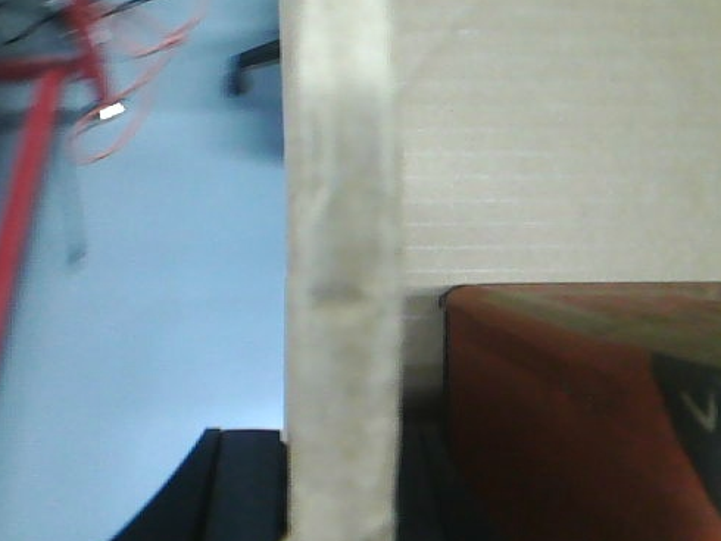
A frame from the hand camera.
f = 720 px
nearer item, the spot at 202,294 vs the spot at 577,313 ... the spot at 577,313
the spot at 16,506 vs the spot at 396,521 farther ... the spot at 16,506
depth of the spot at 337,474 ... 7.6cm
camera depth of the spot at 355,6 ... 7.4cm
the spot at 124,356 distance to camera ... 111.9cm
